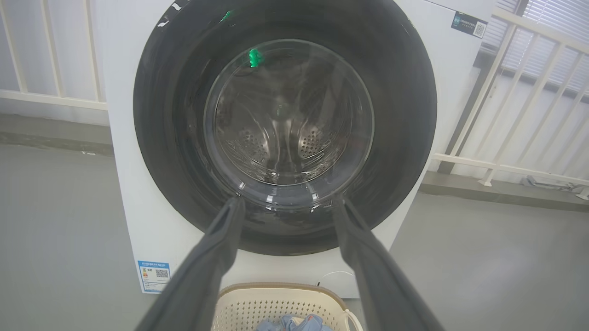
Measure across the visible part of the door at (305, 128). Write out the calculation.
Real size ≈ 48.0 cm
Opposite edges: (135, 128), (435, 128)
Size in the image = 435 - 135 = 300 px
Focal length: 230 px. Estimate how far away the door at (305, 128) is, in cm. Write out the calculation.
Distance from the camera = focal length × real size / size in the image = 230 × 48.0 / 300 = 36.8 cm
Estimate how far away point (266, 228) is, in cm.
45.0
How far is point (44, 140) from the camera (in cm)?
112.1
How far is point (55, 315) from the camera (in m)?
0.478
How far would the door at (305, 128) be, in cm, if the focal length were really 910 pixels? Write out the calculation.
Distance from the camera = focal length × real size / size in the image = 910 × 48.0 / 300 = 145.6 cm
